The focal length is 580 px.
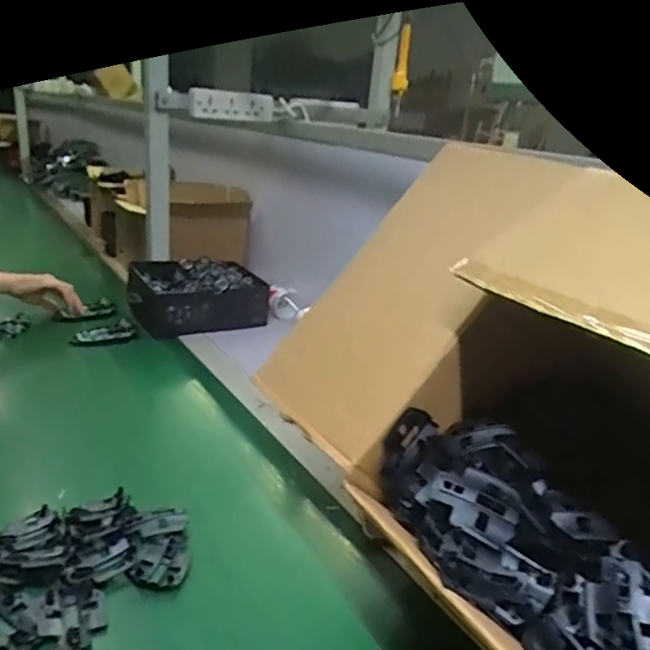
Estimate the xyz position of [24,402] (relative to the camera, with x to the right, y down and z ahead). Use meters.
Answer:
(-0.462, 0.120, 0.886)

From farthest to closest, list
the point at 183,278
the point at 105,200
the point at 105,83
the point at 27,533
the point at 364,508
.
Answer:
the point at 105,83
the point at 105,200
the point at 183,278
the point at 27,533
the point at 364,508

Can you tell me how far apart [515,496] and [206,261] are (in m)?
0.848

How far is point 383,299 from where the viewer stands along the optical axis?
67.8 cm

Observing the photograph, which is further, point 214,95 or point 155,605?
point 214,95

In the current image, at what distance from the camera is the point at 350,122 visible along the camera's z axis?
1246mm

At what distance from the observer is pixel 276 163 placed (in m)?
1.194

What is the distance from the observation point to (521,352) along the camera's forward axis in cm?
57.7

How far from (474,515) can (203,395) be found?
0.742m

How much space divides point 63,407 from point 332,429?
472 millimetres

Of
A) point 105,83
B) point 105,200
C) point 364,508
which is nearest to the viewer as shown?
point 364,508

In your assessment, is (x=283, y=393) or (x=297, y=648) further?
(x=283, y=393)

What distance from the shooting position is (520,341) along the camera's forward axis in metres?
0.576

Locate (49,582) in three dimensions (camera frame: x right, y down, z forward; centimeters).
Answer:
(-24.7, 23.1, 51.6)

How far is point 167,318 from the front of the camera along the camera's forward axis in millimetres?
1019

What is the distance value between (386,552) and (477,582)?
208 mm

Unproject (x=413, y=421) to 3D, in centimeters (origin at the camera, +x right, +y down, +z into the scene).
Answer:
(7.6, 8.3, 49.6)

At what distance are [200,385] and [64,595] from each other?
1.925 ft

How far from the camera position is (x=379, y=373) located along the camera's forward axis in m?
0.733

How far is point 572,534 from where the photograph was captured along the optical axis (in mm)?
419

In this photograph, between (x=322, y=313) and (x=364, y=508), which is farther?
(x=322, y=313)

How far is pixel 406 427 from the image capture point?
49.5cm

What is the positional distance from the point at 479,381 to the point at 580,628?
0.821 ft
